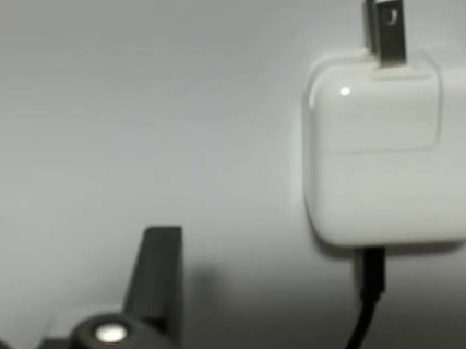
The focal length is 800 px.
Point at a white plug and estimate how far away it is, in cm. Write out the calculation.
Position in the image: (402, 113)
Edges: (403, 10), (403, 243)
Size in the image = 243 - 10 = 233 px
Real size ~ 6.1 cm
Depth = focal length * real size / size in the image = 800 * 6.1 / 233 = 20.9 cm
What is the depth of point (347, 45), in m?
0.210
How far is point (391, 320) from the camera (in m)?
0.242
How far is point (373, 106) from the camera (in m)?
0.199
